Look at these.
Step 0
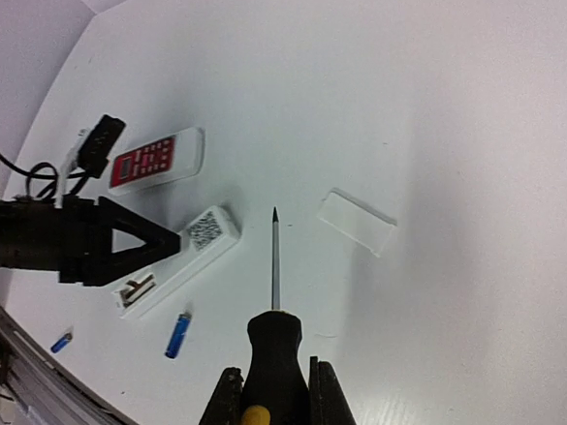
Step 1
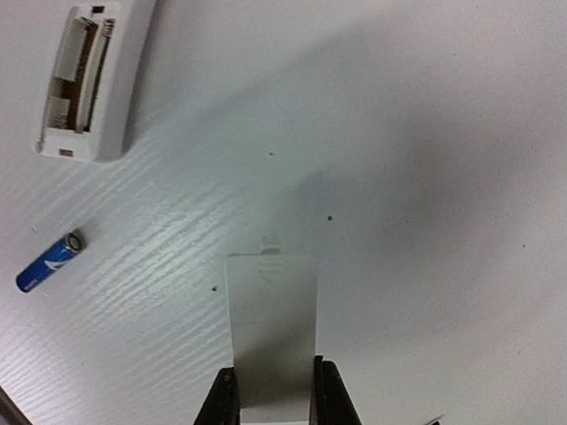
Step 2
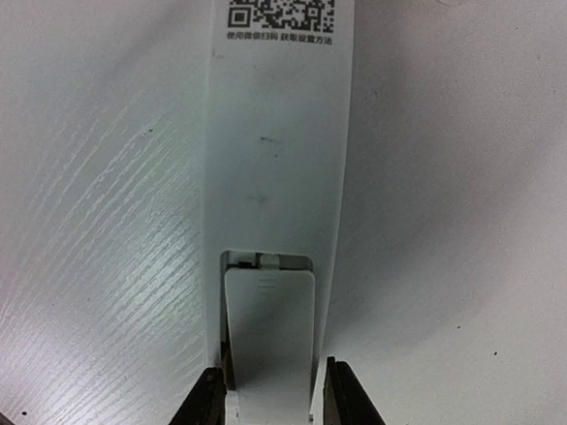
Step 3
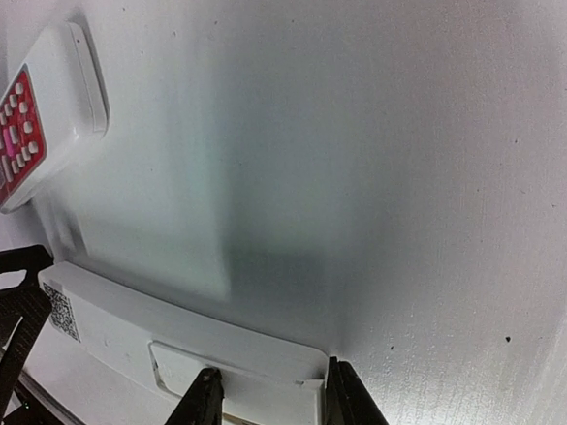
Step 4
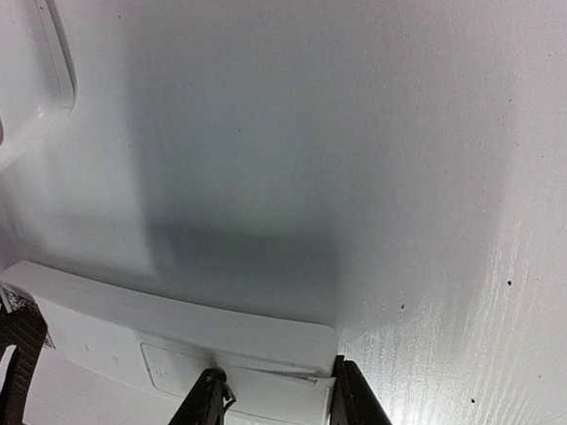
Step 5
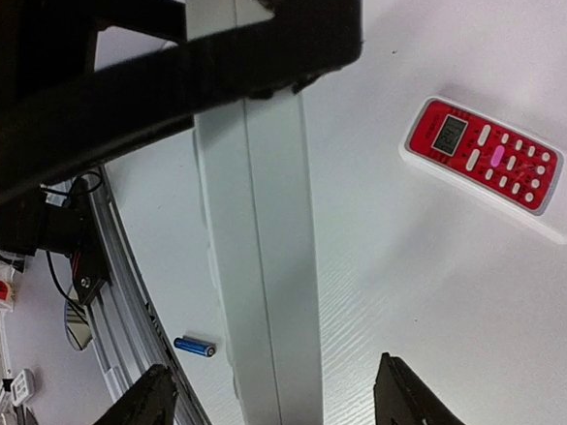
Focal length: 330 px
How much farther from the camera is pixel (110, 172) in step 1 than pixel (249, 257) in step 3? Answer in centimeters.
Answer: 2.6 centimetres.
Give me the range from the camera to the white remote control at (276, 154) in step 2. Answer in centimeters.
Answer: 7.7 centimetres.
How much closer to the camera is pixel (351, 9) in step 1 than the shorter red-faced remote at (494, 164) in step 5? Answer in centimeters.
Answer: 5.3 centimetres.
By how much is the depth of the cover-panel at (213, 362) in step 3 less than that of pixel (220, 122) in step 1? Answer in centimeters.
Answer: 3.3 centimetres.
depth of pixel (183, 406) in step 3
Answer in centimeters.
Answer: 6.9 centimetres.
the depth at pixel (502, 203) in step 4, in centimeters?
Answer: 7.7 centimetres.
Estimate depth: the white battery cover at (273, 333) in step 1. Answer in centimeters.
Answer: 8.7 centimetres.
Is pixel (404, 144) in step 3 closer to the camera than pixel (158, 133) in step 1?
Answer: Yes.
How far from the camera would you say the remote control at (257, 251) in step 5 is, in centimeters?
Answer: 6.2 centimetres.
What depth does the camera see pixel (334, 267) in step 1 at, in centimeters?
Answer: 13.7 centimetres.
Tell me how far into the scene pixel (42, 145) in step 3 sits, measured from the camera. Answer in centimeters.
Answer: 10.9 centimetres.
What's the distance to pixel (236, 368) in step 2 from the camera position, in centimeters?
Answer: 9.2 centimetres.
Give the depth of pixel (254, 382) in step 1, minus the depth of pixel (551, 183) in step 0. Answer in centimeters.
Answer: -11.6 centimetres.
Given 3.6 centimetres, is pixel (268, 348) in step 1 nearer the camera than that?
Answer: No.
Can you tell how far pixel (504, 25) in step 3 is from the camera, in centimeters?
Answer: 5.4 centimetres.
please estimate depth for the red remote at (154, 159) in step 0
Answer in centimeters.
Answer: 34.3 centimetres.
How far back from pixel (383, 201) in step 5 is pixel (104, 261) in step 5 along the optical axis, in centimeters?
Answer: 13.3 centimetres.
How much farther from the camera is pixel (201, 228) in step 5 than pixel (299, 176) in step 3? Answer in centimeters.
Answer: 22.2 centimetres.
